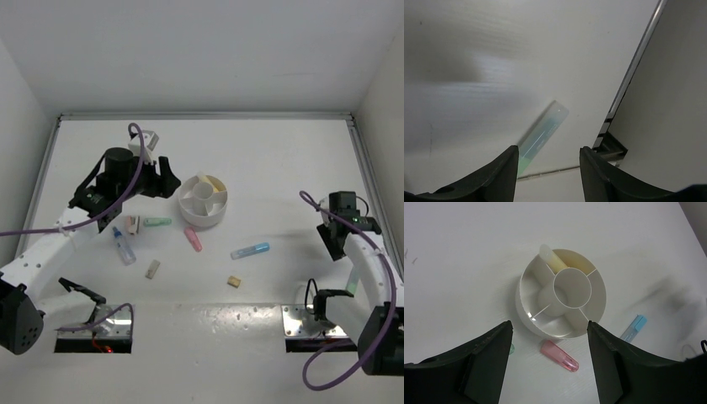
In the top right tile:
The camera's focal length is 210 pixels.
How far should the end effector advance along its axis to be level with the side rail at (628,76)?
Around 13.3 cm.
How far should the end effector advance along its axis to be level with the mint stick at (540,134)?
Around 6.7 cm.
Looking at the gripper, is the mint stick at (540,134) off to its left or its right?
Left.
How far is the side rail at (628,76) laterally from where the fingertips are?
10.3 cm to the right.
